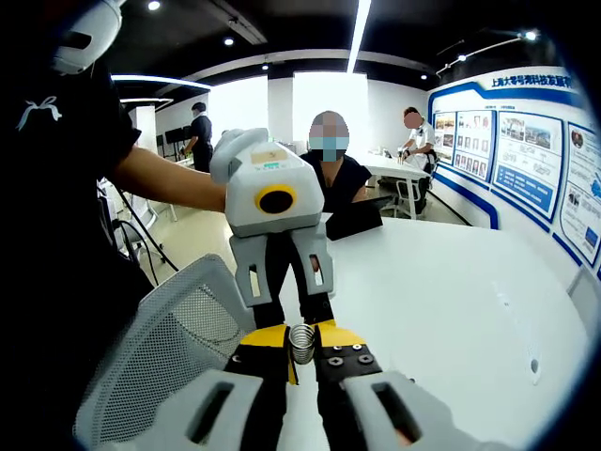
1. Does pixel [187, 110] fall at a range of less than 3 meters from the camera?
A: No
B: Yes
A
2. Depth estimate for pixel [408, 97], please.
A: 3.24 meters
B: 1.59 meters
A
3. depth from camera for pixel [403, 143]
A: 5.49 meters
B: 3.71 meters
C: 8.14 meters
B
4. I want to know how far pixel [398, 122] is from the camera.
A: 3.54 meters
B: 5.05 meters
A
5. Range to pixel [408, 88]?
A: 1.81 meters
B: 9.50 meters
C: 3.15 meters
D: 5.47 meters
C
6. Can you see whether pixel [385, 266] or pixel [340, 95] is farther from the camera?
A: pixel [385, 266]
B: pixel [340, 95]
B
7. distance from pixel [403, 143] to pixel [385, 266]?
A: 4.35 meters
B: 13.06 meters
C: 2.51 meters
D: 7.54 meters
A
